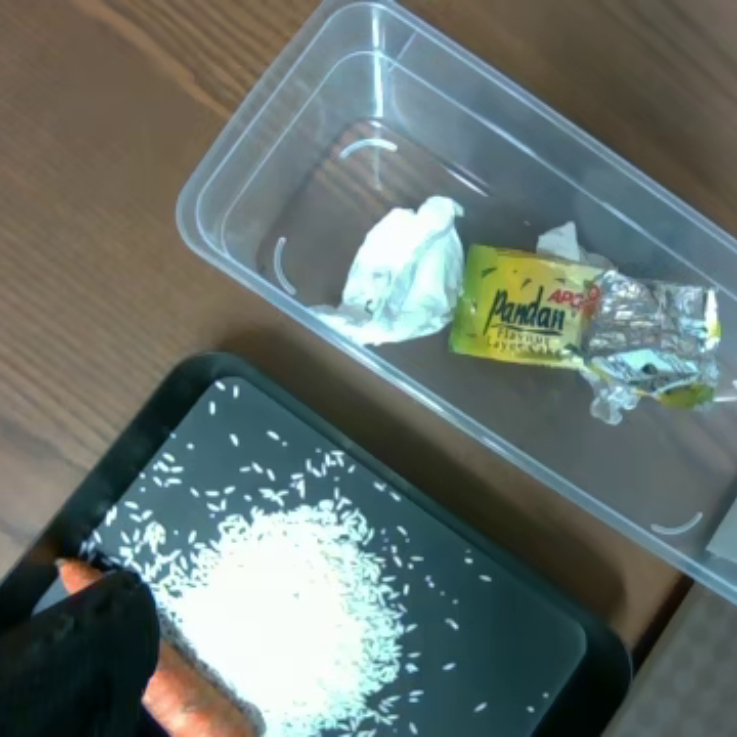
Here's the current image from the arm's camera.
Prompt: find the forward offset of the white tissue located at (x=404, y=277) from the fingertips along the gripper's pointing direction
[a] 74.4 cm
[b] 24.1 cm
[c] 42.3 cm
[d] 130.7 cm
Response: b

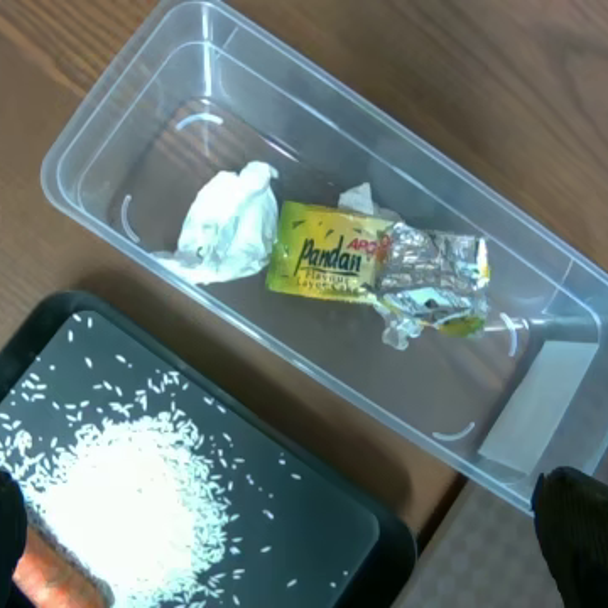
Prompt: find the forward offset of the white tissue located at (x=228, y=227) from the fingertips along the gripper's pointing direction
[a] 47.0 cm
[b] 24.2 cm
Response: b

